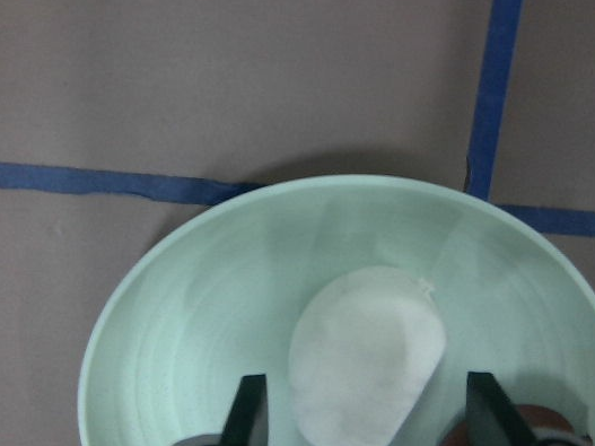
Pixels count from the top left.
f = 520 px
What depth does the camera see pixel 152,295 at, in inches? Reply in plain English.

It's about 7.6 in away.

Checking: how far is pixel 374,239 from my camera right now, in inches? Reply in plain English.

It's about 7.5 in away.

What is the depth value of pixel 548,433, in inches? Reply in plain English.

It's about 6.9 in away.

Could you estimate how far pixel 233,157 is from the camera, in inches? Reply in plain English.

7.5 in or so.

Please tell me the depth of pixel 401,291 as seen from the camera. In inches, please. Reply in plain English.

It's roughly 7.6 in from the lens.

